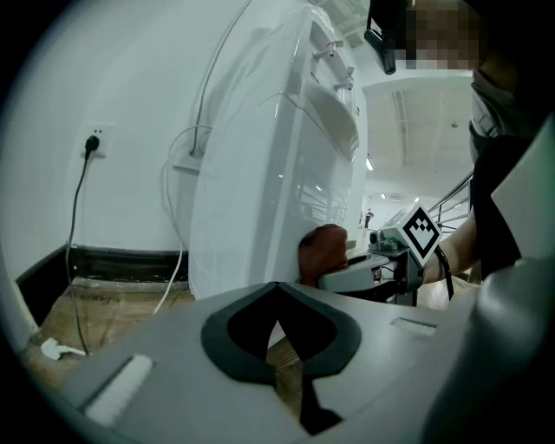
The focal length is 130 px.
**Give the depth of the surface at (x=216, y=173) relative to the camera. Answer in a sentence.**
The surface at (x=216, y=173) lies at roughly 213 millimeters from the camera.

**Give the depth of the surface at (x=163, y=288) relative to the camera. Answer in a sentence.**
The surface at (x=163, y=288) lies at roughly 280 millimeters from the camera.

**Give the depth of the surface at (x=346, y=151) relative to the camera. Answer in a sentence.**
The surface at (x=346, y=151) lies at roughly 242 millimeters from the camera.

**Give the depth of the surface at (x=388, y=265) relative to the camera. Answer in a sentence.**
The surface at (x=388, y=265) lies at roughly 137 millimeters from the camera.

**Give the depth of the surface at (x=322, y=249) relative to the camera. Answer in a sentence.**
The surface at (x=322, y=249) lies at roughly 172 millimeters from the camera.

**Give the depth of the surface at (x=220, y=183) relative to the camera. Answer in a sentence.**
The surface at (x=220, y=183) lies at roughly 192 millimeters from the camera.

